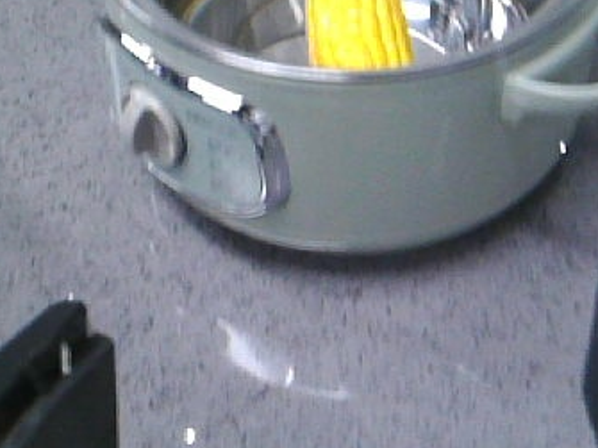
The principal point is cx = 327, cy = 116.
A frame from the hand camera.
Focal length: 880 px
hey, could you tell me where the pot handle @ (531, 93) is compared to the gripper's fingertips? i'd like x, y, z in inches, with the camera's axes being x right, y up, z backward.
(3.0, 1.6, -8.9)
camera frame (x right, y up, z backward): where is the round knob relative to the fingertip point, in inches?
(-3.1, 1.0, -10.2)
vector from the fingertips to the corn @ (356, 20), camera axes (x right, y up, z backward), in inches?
(0.4, 3.1, -11.8)
